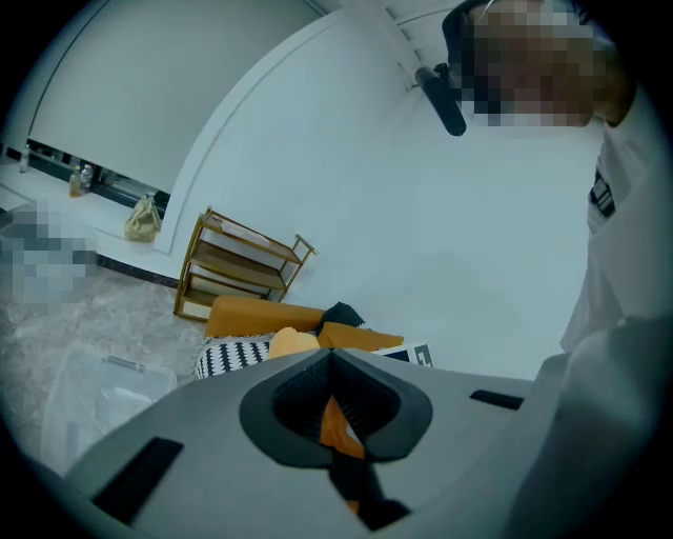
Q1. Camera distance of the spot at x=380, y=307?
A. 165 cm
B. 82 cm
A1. B

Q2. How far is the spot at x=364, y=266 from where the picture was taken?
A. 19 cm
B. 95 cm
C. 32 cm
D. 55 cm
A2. B

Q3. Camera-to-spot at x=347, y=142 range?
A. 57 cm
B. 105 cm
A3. B

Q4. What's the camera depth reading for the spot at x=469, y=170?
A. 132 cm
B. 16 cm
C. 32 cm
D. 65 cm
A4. D

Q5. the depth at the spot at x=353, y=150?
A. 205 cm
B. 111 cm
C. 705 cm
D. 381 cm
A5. B

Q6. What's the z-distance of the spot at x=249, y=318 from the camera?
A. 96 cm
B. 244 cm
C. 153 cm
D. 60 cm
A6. D

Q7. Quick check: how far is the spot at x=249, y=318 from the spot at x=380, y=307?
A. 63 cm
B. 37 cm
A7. A

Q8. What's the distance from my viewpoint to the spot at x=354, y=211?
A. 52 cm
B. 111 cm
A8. B

